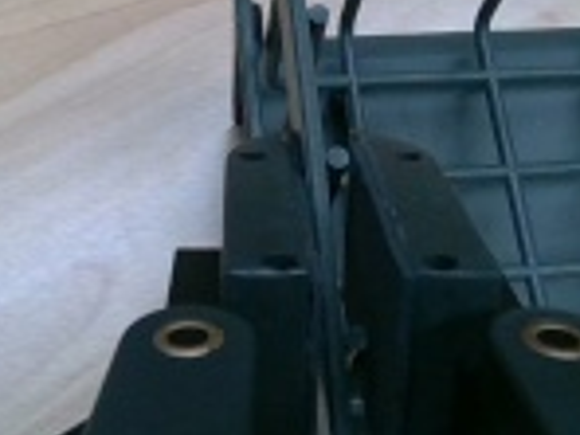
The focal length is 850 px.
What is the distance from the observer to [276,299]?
7.8 centimetres

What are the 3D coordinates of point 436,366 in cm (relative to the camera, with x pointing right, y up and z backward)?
(1.3, -1.4, -8.1)

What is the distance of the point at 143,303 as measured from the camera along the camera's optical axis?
0.624 feet

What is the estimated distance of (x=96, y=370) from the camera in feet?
0.604

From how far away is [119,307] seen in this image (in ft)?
0.622

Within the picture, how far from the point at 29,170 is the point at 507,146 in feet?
0.360

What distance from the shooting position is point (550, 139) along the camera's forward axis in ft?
0.634

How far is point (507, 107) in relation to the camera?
0.635ft

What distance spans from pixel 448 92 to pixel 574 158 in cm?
3.1

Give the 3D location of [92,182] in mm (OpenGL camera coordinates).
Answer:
(-47, 8, -199)

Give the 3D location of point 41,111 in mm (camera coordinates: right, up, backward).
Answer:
(-61, 26, -204)

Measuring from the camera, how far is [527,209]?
0.613 feet

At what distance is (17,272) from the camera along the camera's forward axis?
18.9 cm

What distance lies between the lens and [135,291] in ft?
0.627
